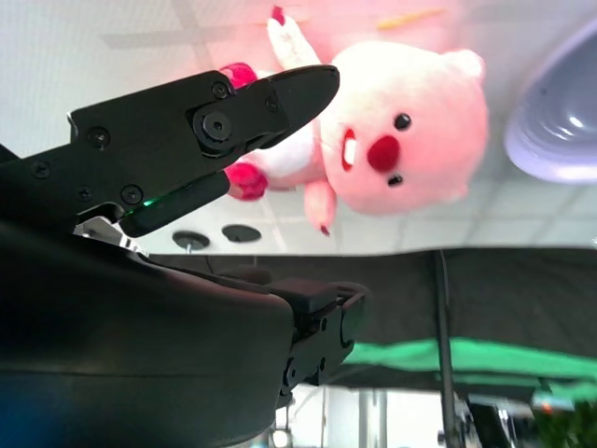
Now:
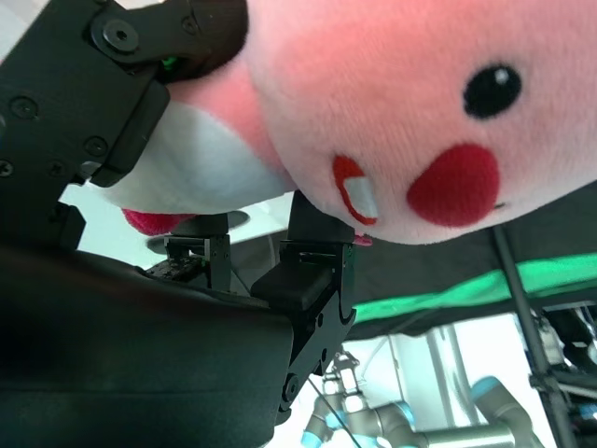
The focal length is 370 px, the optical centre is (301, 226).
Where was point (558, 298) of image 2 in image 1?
[480, 388]
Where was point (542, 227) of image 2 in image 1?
[475, 314]
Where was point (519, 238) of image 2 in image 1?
[457, 318]
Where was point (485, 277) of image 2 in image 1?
[423, 343]
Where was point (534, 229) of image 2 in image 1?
[468, 314]
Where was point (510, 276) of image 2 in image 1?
[443, 346]
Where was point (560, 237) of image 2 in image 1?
[486, 326]
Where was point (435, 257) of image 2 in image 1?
[388, 316]
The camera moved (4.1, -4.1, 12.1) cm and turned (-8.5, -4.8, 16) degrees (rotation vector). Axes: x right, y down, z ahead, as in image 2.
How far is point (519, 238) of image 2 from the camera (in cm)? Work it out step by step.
Match in image 1: (457, 318)
Lens distortion: small
With the camera's turn undone = (457, 318) rotated by (8.5, 4.8, -16) degrees = (504, 213)
Disparity in y = 213 - 238 = -25 px
Pixels from centre = 213 - 226 = -13 px
Depth = (focal length * move down - pixels from centre * move ahead) / disparity = (370 * (-4.1) - (-13) * 12.1) / (-25) = (-1517 - (-157.3)) / (-25) = -1359.7 / (-25) = 54.4 cm
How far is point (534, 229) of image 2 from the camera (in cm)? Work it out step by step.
Match in image 1: (468, 314)
Lens distortion: small
With the camera's turn undone = (468, 314) rotated by (8.5, 4.8, -16) degrees = (515, 206)
Disparity in y = 206 - 229 = -23 px
Pixels from centre = 206 - 226 = -20 px
Depth = (focal length * move down - pixels from centre * move ahead) / disparity = (370 * (-4.1) - (-20) * 12.1) / (-23) = (-1517 - (-242)) / (-23) = -1275 / (-23) = 55.4 cm
